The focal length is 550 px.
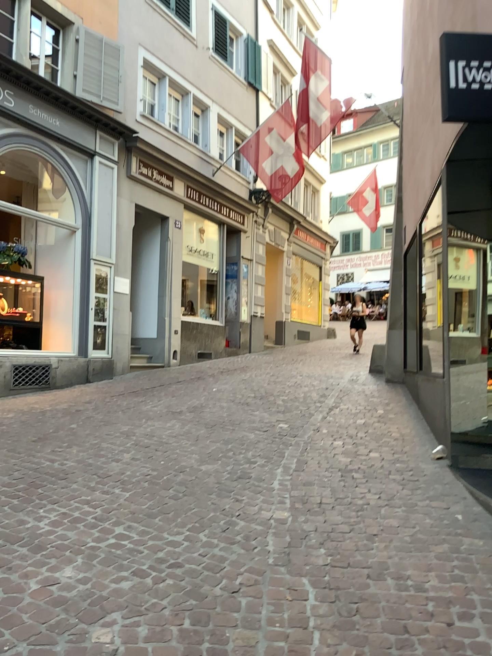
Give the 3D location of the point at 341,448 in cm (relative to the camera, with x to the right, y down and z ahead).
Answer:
(85, 113, 484)

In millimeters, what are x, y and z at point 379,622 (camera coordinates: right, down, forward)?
(556, 1249, 2258)

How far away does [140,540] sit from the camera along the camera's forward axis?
2.85 metres

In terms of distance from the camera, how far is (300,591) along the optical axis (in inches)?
97.6

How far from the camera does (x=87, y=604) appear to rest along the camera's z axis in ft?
7.36

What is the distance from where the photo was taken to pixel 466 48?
2775 millimetres

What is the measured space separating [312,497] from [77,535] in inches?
61.4

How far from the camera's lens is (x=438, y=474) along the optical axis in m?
4.11

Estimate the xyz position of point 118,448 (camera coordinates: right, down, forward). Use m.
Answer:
(-1.07, 1.08, 4.61)

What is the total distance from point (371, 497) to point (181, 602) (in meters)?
1.72

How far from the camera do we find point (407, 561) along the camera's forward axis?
2756 mm

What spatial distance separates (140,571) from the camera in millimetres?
2537

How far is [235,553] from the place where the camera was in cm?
282

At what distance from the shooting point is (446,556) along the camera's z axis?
9.23 feet
